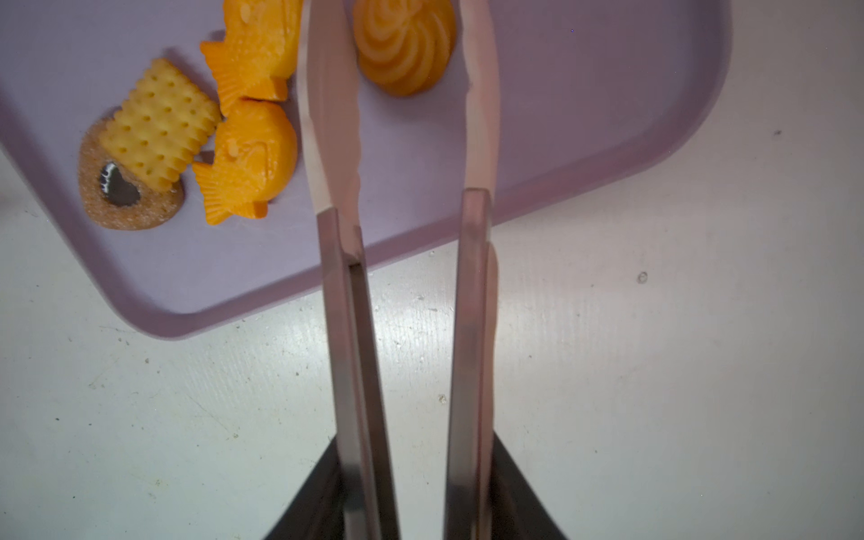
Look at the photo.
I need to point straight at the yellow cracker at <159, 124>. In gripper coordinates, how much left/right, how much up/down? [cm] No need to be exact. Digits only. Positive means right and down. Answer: -13, -8
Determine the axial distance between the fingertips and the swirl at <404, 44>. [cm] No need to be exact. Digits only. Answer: 8
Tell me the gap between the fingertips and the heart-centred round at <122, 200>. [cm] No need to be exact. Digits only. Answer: 19
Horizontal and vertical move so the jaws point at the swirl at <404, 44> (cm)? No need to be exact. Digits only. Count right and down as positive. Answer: -1, -11
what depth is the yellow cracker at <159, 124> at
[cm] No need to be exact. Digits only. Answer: 14
